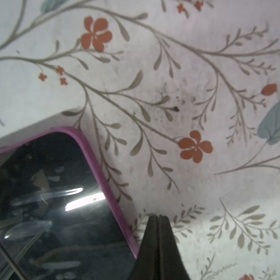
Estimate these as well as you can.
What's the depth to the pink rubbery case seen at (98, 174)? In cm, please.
About 8.9 centimetres
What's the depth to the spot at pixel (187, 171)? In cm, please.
About 9.2 centimetres
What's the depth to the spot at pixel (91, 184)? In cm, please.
About 8.8 centimetres
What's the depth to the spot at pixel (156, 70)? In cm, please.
About 8.0 centimetres
